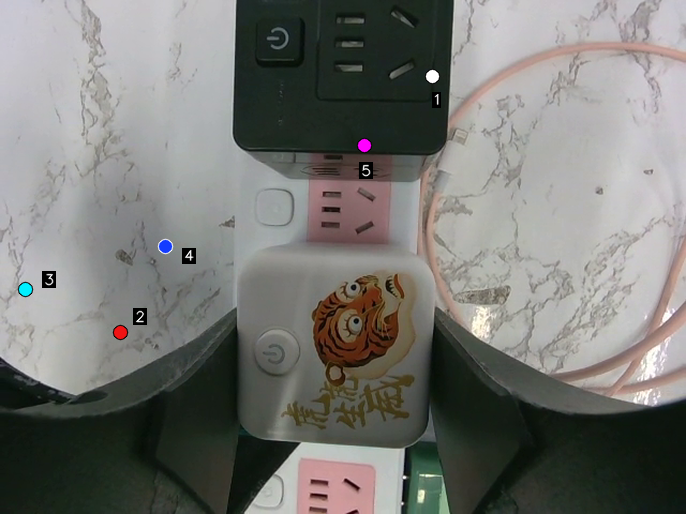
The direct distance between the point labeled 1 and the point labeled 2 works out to 19.8 cm.
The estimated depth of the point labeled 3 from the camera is 22.4 cm.
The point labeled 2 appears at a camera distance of 22.0 cm.
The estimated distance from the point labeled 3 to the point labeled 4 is 8.4 cm.
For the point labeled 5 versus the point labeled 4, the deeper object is the point labeled 4.
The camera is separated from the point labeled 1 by 11.1 cm.
